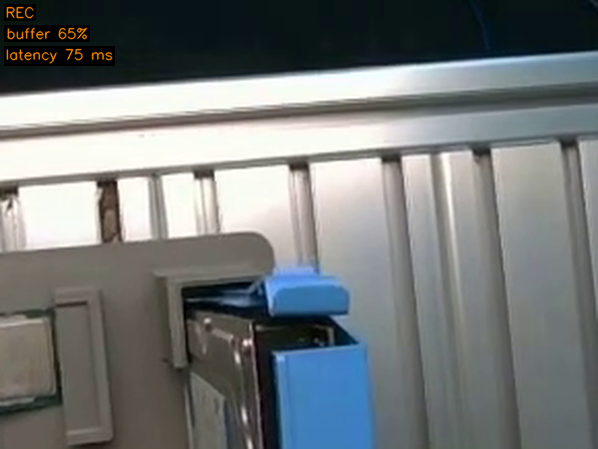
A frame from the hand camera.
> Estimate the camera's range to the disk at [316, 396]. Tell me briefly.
Somewhere near 17.5 centimeters.
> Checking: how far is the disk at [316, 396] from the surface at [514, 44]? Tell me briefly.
About 121.9 centimeters.
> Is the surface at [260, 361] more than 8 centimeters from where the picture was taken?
yes
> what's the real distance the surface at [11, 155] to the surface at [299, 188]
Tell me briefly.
I'd say 11.9 centimeters.
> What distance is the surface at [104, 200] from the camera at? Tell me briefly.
The depth is 32.6 centimeters.
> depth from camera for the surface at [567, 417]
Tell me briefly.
Approximately 36.1 centimeters.
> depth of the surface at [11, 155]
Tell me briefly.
The surface at [11, 155] sits about 31.8 centimeters away.
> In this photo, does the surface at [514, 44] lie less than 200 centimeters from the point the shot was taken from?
yes
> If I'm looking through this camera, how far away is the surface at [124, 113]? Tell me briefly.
32.8 centimeters or so.
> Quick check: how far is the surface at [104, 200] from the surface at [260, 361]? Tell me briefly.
I get 17.0 centimeters.
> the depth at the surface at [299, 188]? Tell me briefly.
About 34.6 centimeters from the camera.
